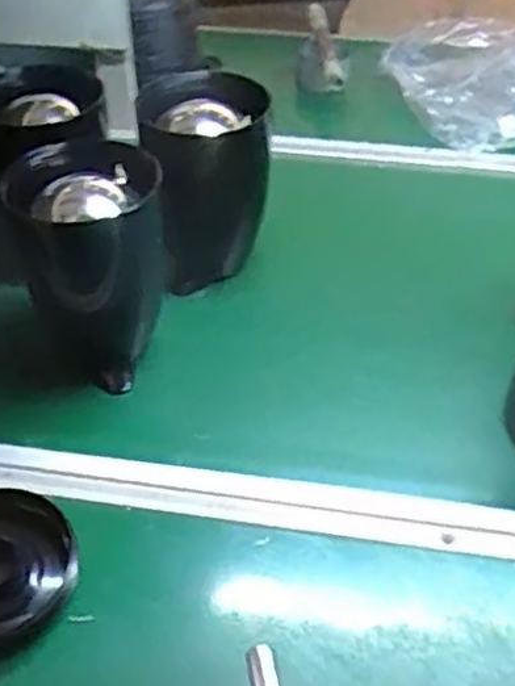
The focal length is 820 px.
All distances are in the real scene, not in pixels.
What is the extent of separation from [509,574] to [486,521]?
0.142 ft

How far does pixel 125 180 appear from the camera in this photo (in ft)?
2.29

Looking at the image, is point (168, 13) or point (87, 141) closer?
point (87, 141)

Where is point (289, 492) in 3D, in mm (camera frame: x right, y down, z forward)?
(26, 119, 662)

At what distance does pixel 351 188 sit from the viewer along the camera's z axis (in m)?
0.96

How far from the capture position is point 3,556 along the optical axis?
61.5cm

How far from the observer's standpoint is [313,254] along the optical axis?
88.7 centimetres

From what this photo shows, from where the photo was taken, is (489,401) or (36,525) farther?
(489,401)

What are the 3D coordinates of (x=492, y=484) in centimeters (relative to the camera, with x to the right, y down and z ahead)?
(19.6, 11.7, 69.2)

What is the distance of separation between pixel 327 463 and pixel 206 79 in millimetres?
395

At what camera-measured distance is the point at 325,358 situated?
0.79 metres

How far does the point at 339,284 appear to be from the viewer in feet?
2.92

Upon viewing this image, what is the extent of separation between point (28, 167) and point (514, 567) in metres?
0.51

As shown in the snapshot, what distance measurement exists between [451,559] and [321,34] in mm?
793

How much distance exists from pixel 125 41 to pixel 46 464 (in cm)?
62.1

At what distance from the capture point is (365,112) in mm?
1236

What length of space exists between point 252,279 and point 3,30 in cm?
45.4

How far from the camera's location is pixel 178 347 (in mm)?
802

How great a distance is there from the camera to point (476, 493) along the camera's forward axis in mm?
693

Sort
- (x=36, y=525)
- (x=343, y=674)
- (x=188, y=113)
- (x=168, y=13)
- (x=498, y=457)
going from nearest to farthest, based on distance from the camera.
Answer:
(x=343, y=674) → (x=36, y=525) → (x=498, y=457) → (x=188, y=113) → (x=168, y=13)

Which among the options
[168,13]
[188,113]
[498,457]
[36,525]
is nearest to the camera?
[36,525]

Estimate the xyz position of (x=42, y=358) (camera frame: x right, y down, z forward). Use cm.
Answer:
(-19.6, 1.4, 75.1)
